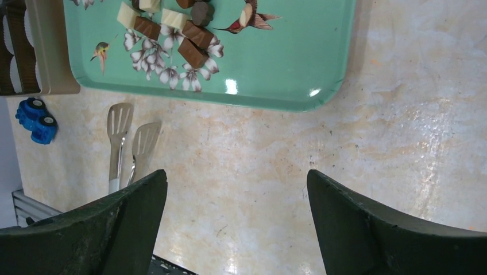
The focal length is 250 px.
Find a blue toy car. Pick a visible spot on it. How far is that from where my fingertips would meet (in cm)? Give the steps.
Where the fingertips would meet: at (236, 173), depth ~ 14.9 cm
Blue toy car: at (38, 121), depth ~ 49.4 cm
Forward = object depth - fingertip depth = 49.4 - 14.9 = 34.5 cm
Right of the fingertips ~ -41.0 cm
Down from the fingertips ~ -5.6 cm
Total distance = sqrt(forward**2 + right**2 + down**2) = sqrt(34.5**2 + (-41.0)**2 + (-5.6)**2) = 53.9 cm
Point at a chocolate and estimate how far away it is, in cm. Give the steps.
Pixel: (195, 55)
Edge pixels: (180, 45), (204, 63)
Size in pixels = sqrt((204 - 180)**2 + (63 - 45)**2) = 30 px
Actual size ~ 3.8 cm
Distance from the camera = focal length * actual size / size in pixels = 250 * 3.8 / 30 = 31.7 cm
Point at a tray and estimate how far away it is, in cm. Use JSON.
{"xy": [274, 69], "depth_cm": 27.8}
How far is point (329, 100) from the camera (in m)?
0.244
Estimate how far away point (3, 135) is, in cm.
65.0
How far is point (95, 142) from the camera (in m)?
0.468
